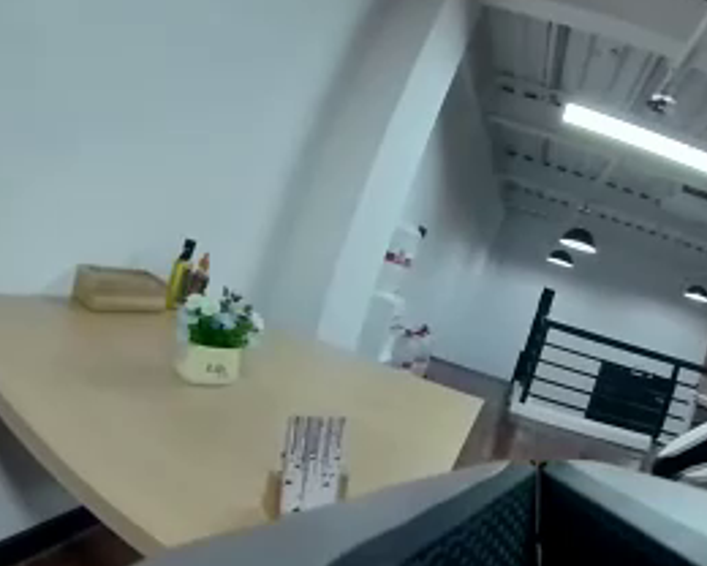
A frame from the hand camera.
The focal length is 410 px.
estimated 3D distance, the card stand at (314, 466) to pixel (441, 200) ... 10.6 ft.
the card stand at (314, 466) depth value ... 1.8 ft.
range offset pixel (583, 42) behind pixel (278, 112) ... 2.5 ft.
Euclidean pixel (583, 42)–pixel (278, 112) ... 7.2 ft.
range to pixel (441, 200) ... 11.5 ft.
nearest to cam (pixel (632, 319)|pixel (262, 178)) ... Pixel (262, 178).
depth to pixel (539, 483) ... 0.3 ft.
